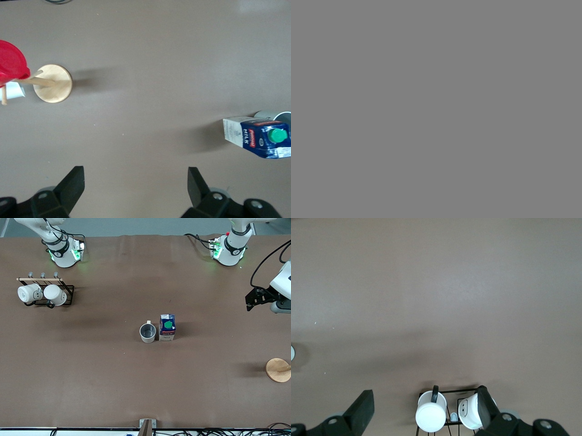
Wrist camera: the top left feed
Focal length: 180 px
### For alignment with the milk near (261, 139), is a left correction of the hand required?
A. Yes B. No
B. No

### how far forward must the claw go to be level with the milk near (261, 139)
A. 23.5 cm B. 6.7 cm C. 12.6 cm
A. 23.5 cm

